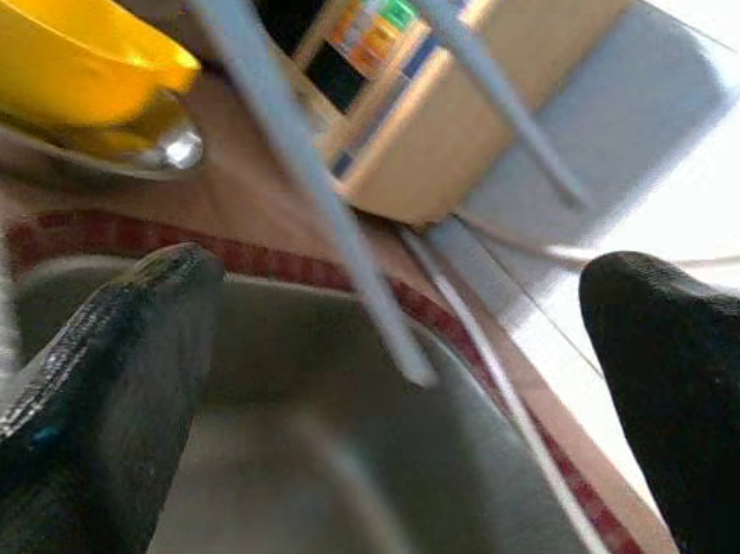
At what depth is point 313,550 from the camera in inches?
14.97

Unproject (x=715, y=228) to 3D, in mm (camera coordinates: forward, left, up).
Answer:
(405, -250, 36)

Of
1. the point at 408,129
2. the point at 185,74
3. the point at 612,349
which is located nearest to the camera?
the point at 612,349

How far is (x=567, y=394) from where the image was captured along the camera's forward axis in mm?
450

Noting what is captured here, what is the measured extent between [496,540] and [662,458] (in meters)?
0.331

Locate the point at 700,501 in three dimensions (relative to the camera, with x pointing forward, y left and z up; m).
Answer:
(0.072, -0.042, -0.028)

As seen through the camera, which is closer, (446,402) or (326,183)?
(326,183)

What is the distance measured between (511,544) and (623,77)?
1.218ft

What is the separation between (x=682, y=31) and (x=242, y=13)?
46.8 cm

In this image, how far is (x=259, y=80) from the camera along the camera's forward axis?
0.300ft

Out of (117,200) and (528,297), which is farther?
(528,297)

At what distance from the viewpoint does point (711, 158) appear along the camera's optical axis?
16.28 inches

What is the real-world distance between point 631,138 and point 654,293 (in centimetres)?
42.2

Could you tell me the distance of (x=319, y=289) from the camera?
36.2 cm

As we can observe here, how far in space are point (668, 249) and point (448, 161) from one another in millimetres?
178

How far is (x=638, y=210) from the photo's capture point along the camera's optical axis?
43.8 centimetres

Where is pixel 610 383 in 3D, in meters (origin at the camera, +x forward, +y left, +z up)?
(0.094, -0.040, -0.017)

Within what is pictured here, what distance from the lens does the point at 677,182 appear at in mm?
424

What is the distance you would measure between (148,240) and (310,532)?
0.783ft

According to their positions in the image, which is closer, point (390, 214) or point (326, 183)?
point (326, 183)

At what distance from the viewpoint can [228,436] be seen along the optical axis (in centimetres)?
39.2

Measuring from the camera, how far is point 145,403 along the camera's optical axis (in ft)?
0.226

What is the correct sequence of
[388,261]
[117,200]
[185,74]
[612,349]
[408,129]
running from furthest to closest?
1. [388,261]
2. [408,129]
3. [185,74]
4. [117,200]
5. [612,349]
